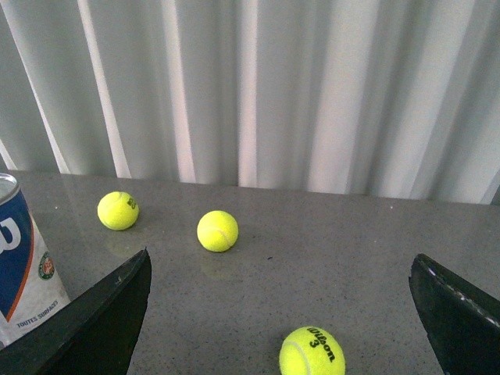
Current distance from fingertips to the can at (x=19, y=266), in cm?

That's about 26.2 cm.

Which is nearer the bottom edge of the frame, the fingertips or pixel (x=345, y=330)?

Pixel (x=345, y=330) is closer to the bottom edge than the fingertips.

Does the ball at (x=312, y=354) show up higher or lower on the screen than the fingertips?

The ball at (x=312, y=354) is lower in the frame.

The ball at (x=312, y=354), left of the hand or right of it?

Right for the ball at (x=312, y=354).

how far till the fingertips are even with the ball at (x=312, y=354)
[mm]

About 104 mm, forward only.

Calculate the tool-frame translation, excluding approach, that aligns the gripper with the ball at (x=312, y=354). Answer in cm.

Shift 5.1 cm right and 21.5 cm down.

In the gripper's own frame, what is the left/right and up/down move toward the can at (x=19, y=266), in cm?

It's 20.3 cm left and 11.6 cm down.

